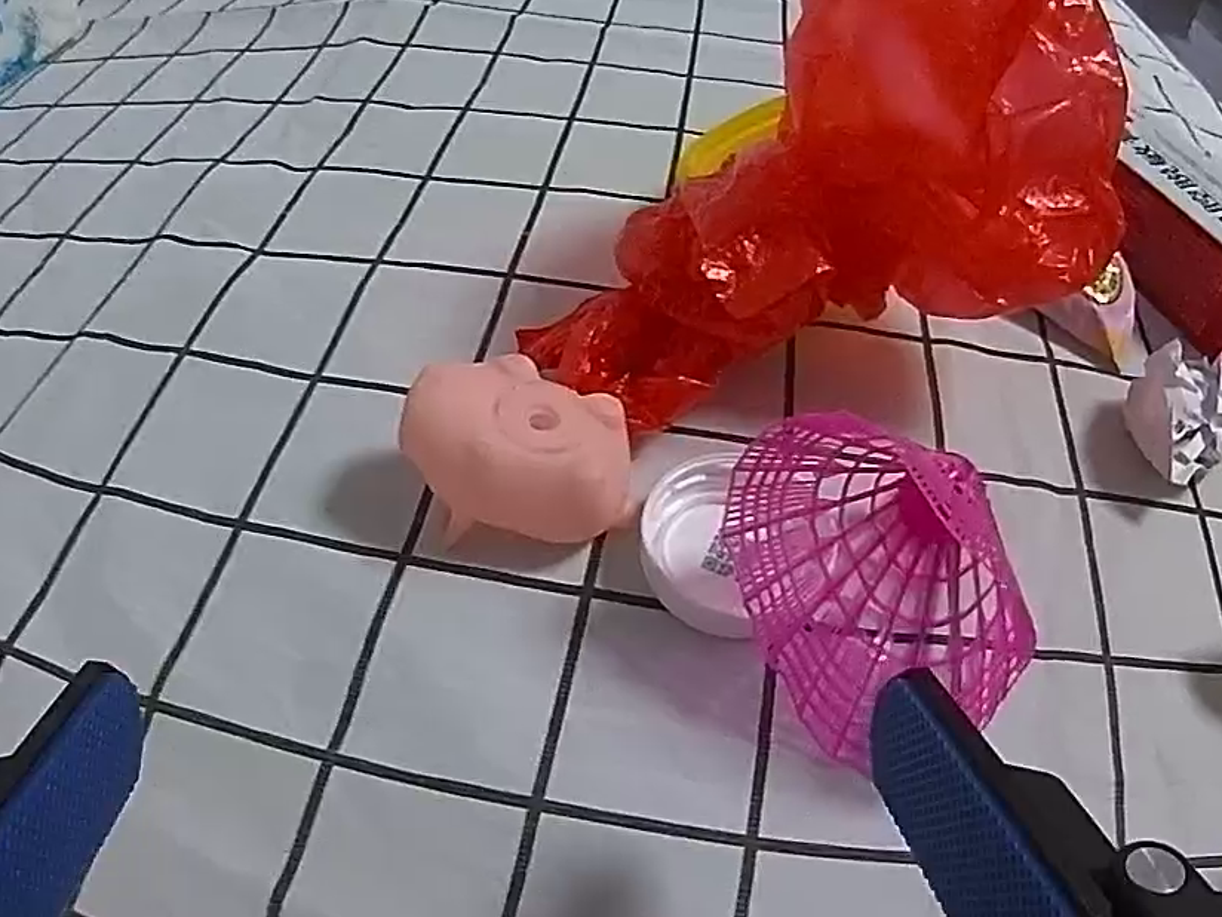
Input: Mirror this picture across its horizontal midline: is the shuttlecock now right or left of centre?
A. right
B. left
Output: A
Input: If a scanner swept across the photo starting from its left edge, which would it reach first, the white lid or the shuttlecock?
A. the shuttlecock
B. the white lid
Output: B
